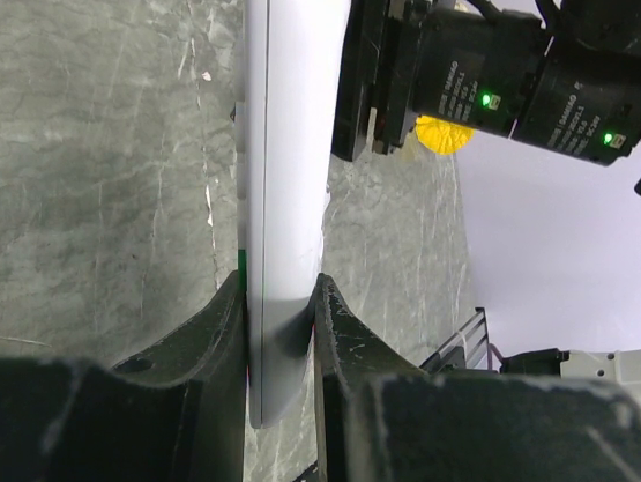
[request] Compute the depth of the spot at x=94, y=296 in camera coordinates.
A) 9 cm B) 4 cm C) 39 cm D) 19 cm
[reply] D
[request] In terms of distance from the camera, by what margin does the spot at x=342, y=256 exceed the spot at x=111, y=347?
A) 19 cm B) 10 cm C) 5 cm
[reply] A
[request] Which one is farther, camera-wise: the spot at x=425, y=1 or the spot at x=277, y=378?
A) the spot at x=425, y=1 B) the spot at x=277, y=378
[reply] A
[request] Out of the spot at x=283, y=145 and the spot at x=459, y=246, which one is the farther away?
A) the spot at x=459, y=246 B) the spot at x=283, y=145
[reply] A
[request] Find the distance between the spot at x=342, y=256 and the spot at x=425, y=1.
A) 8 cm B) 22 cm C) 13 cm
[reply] B
